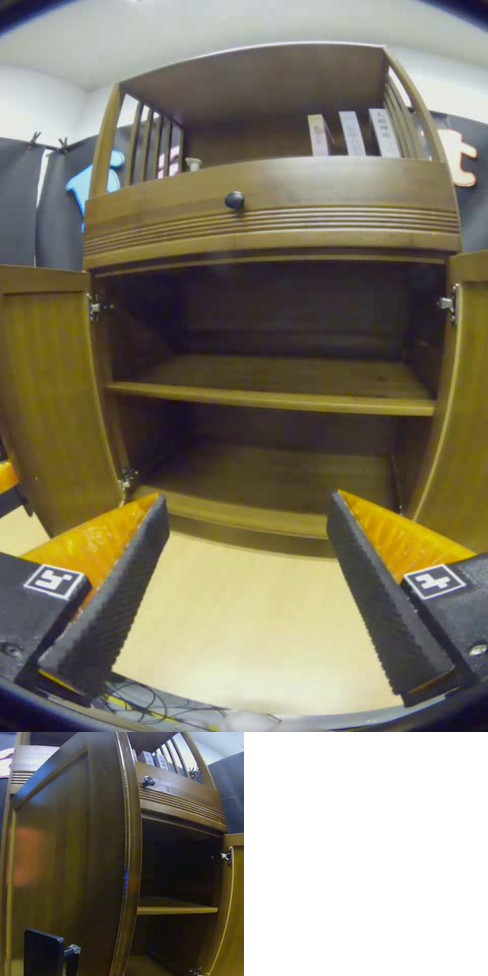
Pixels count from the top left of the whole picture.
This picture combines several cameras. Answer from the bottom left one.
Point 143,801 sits 42.6 cm from the camera.
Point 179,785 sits 48.9 cm from the camera.
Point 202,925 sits 55.9 cm from the camera.
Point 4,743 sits 77.2 cm from the camera.
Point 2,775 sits 73.8 cm from the camera.
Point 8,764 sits 75.9 cm from the camera.
